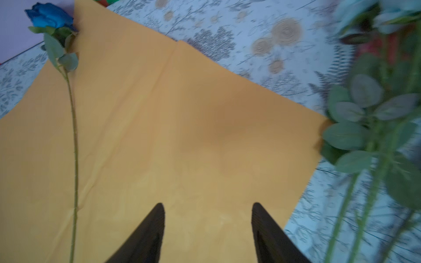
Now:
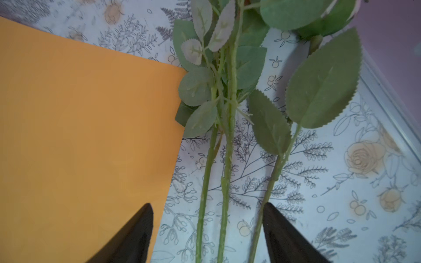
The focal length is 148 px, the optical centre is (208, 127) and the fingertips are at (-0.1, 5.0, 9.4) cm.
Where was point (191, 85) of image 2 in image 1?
[341, 133]
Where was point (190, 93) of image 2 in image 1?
[339, 138]
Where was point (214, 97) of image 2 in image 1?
[371, 150]
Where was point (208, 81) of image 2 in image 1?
[365, 136]
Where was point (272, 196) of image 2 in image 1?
[397, 244]
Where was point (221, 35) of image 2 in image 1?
[393, 111]
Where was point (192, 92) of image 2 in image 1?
[341, 138]
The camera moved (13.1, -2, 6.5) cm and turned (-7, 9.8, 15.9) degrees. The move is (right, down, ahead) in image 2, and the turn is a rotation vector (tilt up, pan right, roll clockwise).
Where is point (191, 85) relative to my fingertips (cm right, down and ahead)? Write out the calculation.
Same point in image 1: (341, 133)
Lens distortion: small
Without the rotation = (341, 133) rotated by (7, -9.8, -15.9) degrees = (298, 86)
Parallax in x = 298 - 191 = 107 px
Pixels from centre = 298 - 208 = 90 px
Depth = (focal length * move right - pixels from centre * move ahead) / parallax = (148 * 13.1 - 90 * 6.5) / 107 = (1938.8 - 585) / 107 = 1353.8 / 107 = 12.7 cm
Right of the camera ~ -1.4 cm
Down from the camera ~ -3.4 cm
From the fingertips = (right, down, depth) - fingertips = (-1.4, -3.4, 12.7) - (-0.1, 5.0, 9.4) = (-1.3, -8.4, 3.3) cm
Between the fingers? no
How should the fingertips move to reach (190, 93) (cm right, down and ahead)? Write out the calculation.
Same point in image 1: (339, 138)
Lens distortion: small
Without the rotation = (339, 138) rotated by (7, -9.8, -15.9) degrees = (297, 91)
Parallax in x = 297 - 190 = 107 px
Pixels from centre = 297 - 208 = 89 px
Depth = (focal length * move right - pixels from centre * move ahead) / parallax = (148 * 13.1 - 89 * 6.5) / 107 = (1938.8 - 578.5) / 107 = 1360.3 / 107 = 12.7 cm
Right of the camera = (x - centre x) * depth / focal length = (190 - 208) * 12.7 / 148 = -1.5 cm
Down from the camera = (y - centre y) * depth / focal length = (93 - 127) * 12.7 / 148 = -2.9 cm
From the fingertips = (right, down, depth) - fingertips = (-1.5, -2.9, 12.7) - (-0.1, 5.0, 9.4) = (-1.4, -7.9, 3.3) cm
Between the fingers? no
